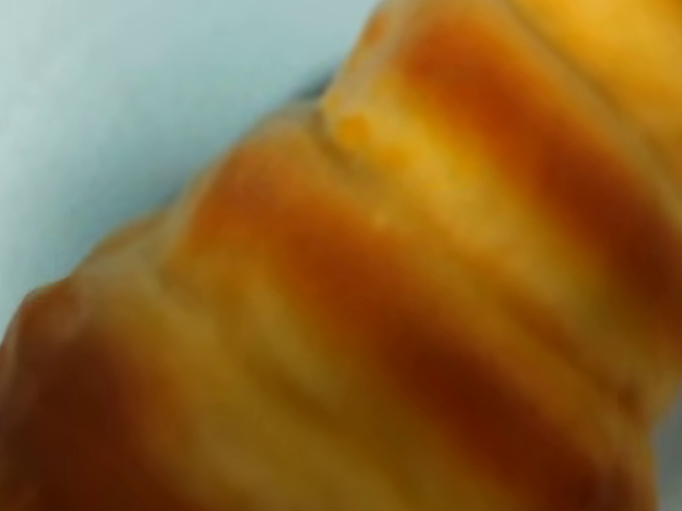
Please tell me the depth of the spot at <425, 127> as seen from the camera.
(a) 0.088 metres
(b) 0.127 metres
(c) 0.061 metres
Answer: b
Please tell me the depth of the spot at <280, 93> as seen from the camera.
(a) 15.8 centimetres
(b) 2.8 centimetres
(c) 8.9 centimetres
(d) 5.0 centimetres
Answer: a
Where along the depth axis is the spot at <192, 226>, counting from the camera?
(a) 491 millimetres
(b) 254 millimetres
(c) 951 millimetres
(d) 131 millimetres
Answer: d
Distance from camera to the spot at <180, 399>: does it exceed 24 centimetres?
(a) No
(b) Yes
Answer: a
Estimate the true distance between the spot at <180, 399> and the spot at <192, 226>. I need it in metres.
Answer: 0.020 metres
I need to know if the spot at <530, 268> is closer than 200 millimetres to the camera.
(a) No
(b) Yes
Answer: b
